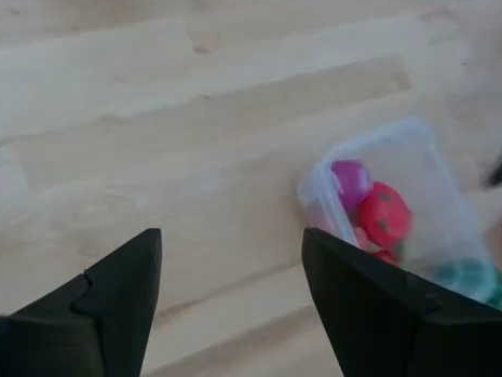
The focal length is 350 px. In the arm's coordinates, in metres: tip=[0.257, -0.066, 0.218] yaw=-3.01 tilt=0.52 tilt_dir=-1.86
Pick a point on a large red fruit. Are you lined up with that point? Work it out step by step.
Large red fruit: at (384, 211)
Where the gripper would land: (160, 234)
Gap right in the image ≈ 0.210 m
Gap up in the image ≈ 0.021 m
Image right, in the arm's axes = (cos(yaw), sin(yaw)) = (cos(-3.01), sin(-3.01)) = (-0.991, -0.131)
Image up, in the arm's axes = (-sin(yaw), cos(yaw)) = (0.131, -0.991)
Move = gap right × image right + gap up × image up = 0.210 × (-0.991, -0.131) + 0.021 × (0.131, -0.991) = (-0.205, -0.048) m
New position = tip + move = (0.257, -0.066) + (-0.205, -0.048) = (0.052, -0.114) m
Length of the move = √((-0.205)² + (-0.048)²) = 0.211 m
Lined up (within 0.02 m)? 0.211 ≥ 0.02, so no
